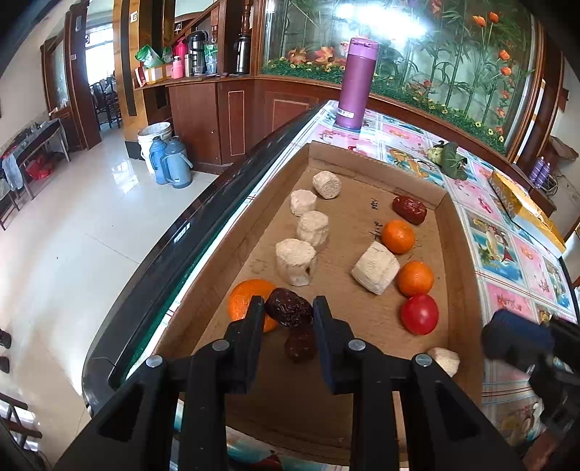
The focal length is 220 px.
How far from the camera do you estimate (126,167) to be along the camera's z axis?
1621 millimetres

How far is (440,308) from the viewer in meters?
0.16

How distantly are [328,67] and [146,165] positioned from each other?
1.69 metres

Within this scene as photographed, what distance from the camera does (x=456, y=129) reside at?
3.010 ft

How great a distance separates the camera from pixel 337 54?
90.4 cm

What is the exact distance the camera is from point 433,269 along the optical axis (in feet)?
0.63

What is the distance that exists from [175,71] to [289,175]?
1.64 metres

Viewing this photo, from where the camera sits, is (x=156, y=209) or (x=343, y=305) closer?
(x=343, y=305)

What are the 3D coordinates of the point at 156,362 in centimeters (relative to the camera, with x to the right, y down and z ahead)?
(-4.9, 4.3, 6.3)

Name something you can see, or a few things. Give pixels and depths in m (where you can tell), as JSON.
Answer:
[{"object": "cardboard tray", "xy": [462, 261], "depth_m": 0.171}, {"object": "wrinkled dark date", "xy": [289, 312], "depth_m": 0.113}, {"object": "orange", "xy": [244, 303]}]

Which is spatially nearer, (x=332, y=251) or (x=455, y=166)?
(x=332, y=251)

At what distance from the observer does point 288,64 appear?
103.5 cm

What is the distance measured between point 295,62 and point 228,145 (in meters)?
0.73

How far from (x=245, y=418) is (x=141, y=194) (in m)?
1.73

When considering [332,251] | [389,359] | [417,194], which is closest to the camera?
[389,359]

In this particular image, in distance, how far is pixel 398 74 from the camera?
907 mm

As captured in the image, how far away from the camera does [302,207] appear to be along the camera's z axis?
21.2cm

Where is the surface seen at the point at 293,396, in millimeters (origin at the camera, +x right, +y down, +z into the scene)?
(3, 95, 116)
